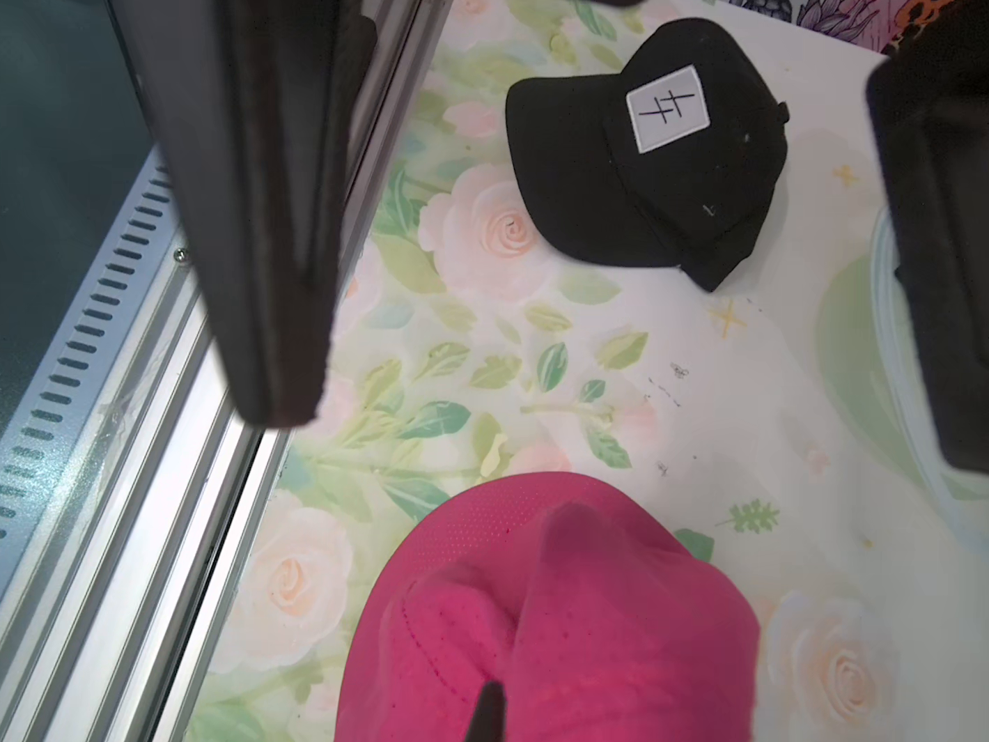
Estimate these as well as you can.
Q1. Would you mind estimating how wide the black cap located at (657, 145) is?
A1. 19.8 cm

